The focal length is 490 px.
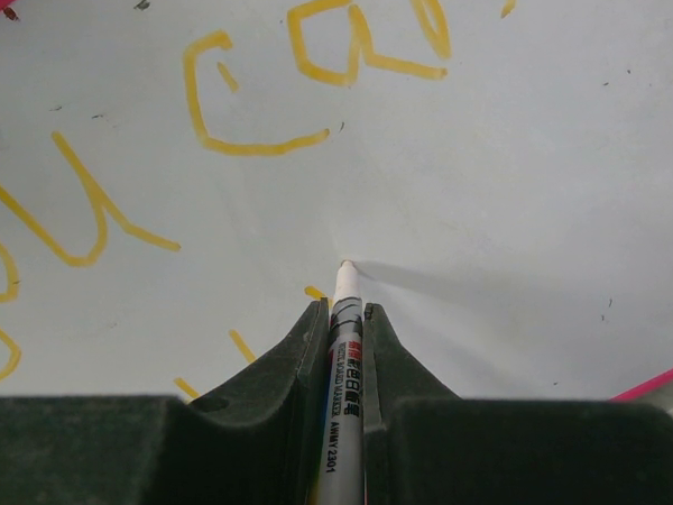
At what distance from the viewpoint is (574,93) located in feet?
0.534

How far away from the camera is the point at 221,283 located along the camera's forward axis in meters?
0.191

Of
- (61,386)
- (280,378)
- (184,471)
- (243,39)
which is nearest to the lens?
(184,471)

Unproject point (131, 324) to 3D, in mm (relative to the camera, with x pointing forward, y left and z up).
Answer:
(198, 81, -29)

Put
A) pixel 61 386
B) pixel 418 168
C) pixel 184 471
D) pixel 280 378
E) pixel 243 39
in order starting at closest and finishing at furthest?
pixel 184 471 < pixel 280 378 < pixel 243 39 < pixel 418 168 < pixel 61 386

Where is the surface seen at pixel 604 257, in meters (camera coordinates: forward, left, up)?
(0.195, -0.111, -0.002)

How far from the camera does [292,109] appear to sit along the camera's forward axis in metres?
0.162

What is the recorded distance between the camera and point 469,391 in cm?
22.7

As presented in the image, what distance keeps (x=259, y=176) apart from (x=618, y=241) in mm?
145

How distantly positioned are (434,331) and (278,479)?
15.6cm

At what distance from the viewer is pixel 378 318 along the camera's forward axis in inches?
4.99

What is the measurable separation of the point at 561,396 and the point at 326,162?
0.164m

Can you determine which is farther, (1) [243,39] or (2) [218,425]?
(1) [243,39]

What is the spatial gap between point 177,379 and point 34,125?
11.3 cm

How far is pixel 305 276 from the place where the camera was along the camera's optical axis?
19.2cm

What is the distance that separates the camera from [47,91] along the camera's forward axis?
155 mm

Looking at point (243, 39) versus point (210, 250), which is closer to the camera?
point (243, 39)

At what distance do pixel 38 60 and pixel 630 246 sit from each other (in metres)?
0.222

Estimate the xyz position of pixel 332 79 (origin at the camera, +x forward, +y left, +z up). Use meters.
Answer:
(0.158, 0.001, 0.056)

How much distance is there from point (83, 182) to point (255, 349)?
9.1 cm

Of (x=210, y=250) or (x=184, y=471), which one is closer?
(x=184, y=471)

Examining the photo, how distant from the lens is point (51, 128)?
0.161m

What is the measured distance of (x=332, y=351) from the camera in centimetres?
12.1
